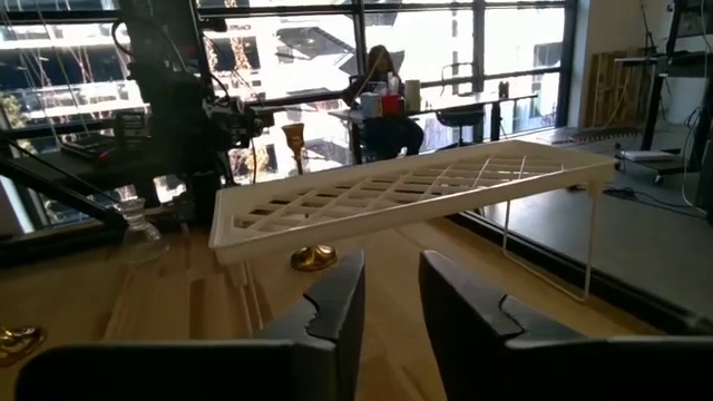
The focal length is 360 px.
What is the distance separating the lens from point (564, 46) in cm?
467.8

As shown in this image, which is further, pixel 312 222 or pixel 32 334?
pixel 32 334

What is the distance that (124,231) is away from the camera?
644 millimetres

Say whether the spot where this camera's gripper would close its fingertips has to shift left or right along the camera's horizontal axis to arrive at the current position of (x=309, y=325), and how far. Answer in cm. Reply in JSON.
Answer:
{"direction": "left", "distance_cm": 2.0}

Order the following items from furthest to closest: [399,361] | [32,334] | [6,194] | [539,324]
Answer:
[6,194], [32,334], [399,361], [539,324]

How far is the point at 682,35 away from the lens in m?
2.522

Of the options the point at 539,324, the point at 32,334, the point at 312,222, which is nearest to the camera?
the point at 539,324

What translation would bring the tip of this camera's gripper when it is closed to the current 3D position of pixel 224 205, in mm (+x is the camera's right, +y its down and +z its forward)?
(-130, -14, 203)

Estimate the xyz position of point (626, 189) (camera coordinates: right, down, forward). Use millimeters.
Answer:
(2011, -80, 2743)

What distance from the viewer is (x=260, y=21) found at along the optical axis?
3.347 metres

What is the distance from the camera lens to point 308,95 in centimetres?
366.2

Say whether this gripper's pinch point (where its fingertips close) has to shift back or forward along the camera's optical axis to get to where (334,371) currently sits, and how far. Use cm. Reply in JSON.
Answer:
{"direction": "back", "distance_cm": 5.4}

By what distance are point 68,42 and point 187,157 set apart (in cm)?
306.3

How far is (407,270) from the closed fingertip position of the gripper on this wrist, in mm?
374

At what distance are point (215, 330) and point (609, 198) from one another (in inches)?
117.77

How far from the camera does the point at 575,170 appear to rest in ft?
0.998

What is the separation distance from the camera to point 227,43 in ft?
10.869

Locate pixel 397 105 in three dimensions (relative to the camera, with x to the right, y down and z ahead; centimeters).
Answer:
(22.6, -63.6, 242.3)

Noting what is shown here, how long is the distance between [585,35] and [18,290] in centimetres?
555.1

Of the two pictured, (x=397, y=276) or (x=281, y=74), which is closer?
(x=397, y=276)

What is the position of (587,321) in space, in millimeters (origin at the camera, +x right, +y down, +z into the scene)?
(221, 119, 354)

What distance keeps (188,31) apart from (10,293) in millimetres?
917

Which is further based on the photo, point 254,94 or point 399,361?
point 254,94

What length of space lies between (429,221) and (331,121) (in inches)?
125.95

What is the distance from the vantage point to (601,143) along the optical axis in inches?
153.81

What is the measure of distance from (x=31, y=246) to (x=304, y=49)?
130.54 inches

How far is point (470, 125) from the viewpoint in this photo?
352.3 centimetres
